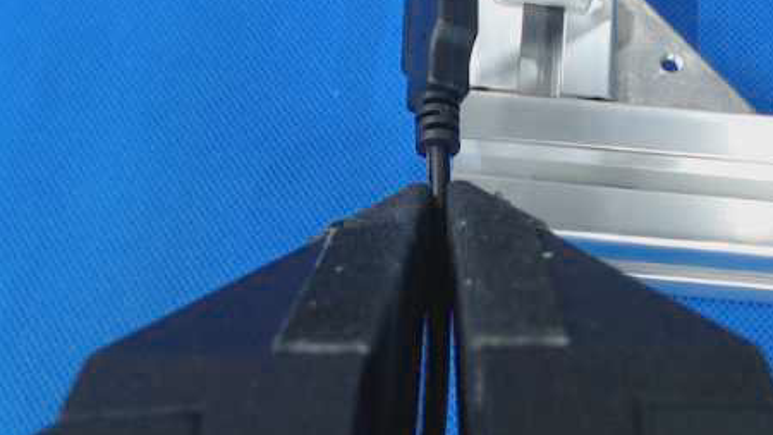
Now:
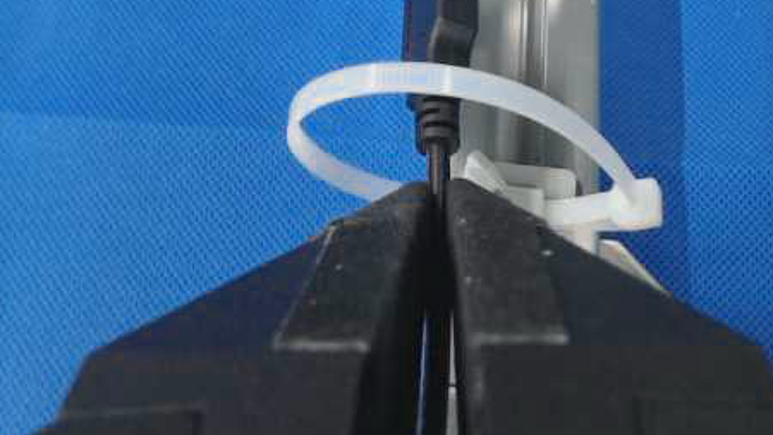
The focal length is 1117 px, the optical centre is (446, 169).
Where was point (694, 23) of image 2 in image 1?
out of view
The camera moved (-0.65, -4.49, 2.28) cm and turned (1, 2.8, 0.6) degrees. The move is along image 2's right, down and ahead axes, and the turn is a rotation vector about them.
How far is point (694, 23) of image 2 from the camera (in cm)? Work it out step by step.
Match in image 1: out of view, so can't triangulate
Depth ≈ 25.1 cm
